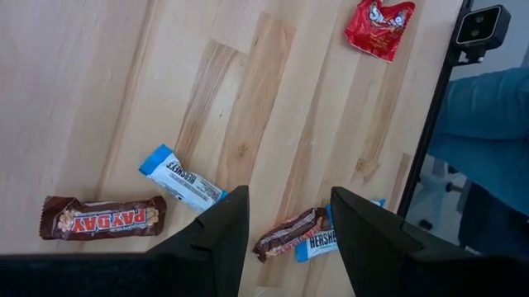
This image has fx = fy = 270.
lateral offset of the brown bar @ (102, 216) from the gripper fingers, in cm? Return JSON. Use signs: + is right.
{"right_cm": -15.2}

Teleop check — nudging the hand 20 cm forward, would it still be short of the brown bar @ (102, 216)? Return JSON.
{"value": false}

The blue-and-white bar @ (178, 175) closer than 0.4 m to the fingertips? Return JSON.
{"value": true}

